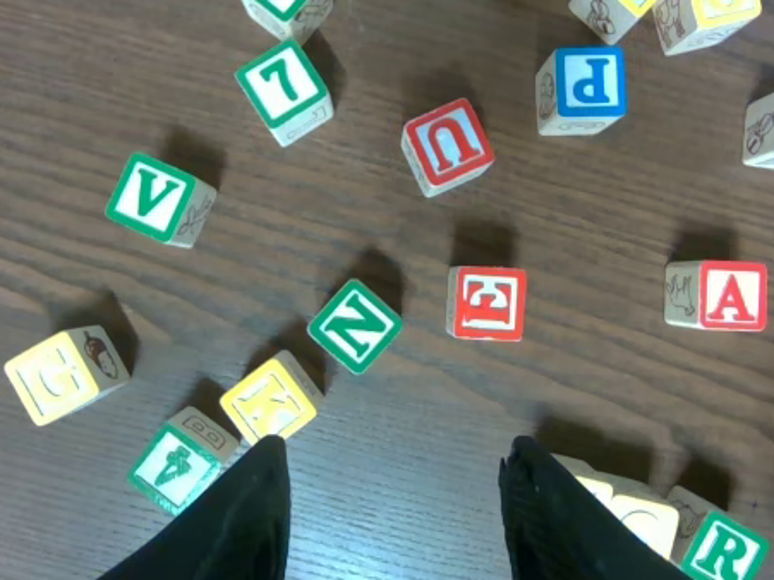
> Does the red-faced block located at (488, 289) stay within the width that fits between gripper fingers opened to 5 cm? Yes or no?
yes
> Judging by the image, which way, down or up, should the red-faced block located at (488, 289) go to reach the yellow cube located at (272, 402)?
down
> For the yellow cube located at (272, 402), the stationary target, which direction must the red-faced block located at (488, 289) be moved horizontally in the image?
left
